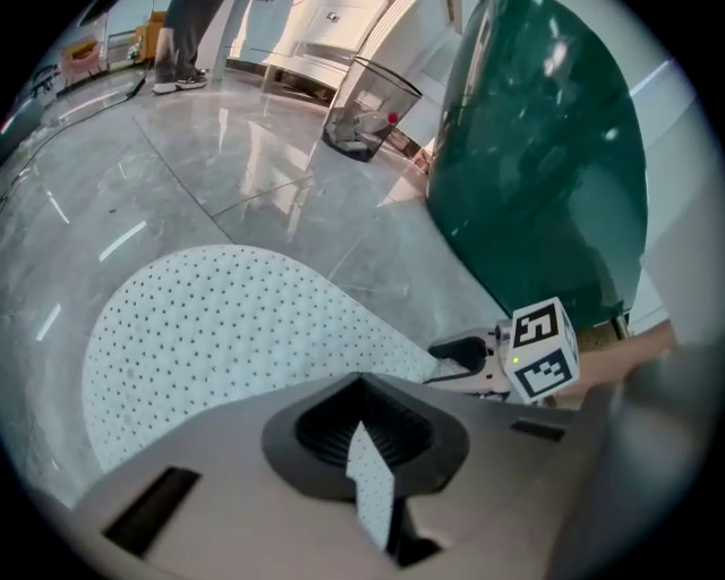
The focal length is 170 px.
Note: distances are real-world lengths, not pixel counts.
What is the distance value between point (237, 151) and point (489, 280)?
2.529 feet

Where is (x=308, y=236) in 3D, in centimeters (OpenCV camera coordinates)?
(-8.2, -8.3, 24.7)

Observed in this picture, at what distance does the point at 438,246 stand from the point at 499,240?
0.183m

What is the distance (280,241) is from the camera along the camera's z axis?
0.721ft

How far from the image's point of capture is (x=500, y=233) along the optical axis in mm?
392

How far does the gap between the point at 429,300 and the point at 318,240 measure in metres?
0.237

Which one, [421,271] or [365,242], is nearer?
[365,242]

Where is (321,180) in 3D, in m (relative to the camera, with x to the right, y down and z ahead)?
(-0.088, -0.234, 0.322)

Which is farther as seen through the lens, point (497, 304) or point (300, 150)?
point (497, 304)

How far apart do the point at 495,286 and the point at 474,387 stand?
1.574ft

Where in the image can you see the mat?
(227, 329)

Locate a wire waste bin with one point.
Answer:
[369,108]

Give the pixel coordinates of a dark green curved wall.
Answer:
(544, 159)

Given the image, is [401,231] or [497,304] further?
[497,304]

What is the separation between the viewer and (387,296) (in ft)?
0.908

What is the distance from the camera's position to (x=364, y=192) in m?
0.383

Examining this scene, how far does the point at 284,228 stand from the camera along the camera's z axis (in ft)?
0.761

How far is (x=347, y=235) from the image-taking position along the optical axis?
0.289 metres

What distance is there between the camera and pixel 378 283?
27.8cm

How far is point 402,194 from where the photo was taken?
0.496 meters
